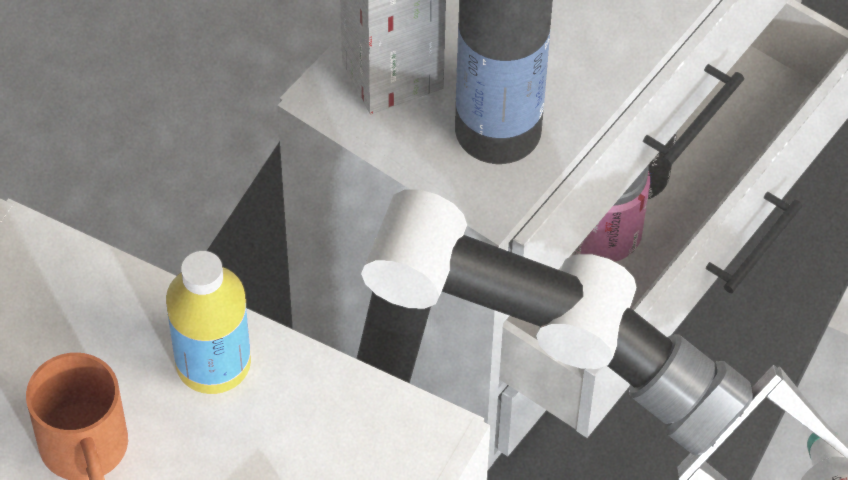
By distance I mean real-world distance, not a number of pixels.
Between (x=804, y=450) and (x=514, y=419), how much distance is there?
1.156 metres

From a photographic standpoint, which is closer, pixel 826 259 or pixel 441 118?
pixel 441 118

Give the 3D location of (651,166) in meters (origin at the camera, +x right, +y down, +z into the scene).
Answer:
(0.219, -0.071, 2.443)

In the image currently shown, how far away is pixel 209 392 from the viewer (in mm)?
1969

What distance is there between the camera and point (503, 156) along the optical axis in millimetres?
2185

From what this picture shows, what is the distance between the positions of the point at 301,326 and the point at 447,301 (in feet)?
0.944

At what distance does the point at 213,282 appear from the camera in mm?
1865

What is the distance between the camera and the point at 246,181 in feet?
12.270

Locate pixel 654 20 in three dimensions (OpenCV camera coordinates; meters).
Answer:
(0.207, -0.197, 2.280)

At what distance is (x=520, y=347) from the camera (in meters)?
2.317

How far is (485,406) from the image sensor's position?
94.24 inches

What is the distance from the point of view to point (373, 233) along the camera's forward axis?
89.96 inches

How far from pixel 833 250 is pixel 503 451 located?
1.411 feet

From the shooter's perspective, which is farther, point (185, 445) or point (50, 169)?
point (50, 169)

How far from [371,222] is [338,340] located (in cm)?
25.9

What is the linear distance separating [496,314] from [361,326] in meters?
0.230

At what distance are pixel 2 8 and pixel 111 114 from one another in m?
0.269

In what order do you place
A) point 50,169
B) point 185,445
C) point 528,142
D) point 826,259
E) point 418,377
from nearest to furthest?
point 185,445, point 528,142, point 418,377, point 826,259, point 50,169

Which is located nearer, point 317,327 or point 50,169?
point 317,327

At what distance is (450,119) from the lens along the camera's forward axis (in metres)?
2.220

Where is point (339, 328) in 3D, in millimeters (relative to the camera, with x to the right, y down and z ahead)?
(-83, 86, 2480)

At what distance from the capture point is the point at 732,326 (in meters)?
2.600

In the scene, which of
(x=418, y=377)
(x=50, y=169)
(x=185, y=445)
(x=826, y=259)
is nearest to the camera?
(x=185, y=445)
